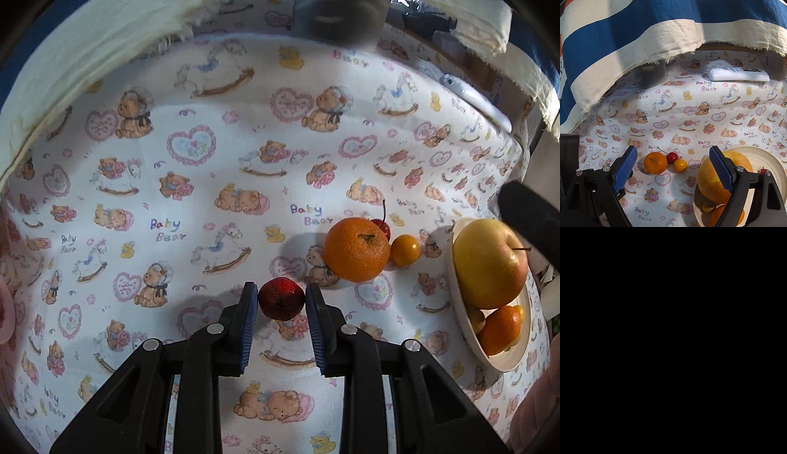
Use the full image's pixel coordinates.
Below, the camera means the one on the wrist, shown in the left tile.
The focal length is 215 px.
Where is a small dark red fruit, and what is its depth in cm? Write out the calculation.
Pixel: (281, 303)
Edges: (264, 315), (296, 283)
Size in the image = √((296 - 264)² + (315 - 283)²) = 45 px
Physical size ≈ 2.5 cm
Distance from the camera = focal length × physical size / size in the image = 215 × 2.5 / 45 = 11.9 cm
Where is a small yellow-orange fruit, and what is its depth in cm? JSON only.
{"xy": [405, 250], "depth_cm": 15.8}
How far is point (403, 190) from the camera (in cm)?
23.2
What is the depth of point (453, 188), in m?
0.255
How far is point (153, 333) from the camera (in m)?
0.120
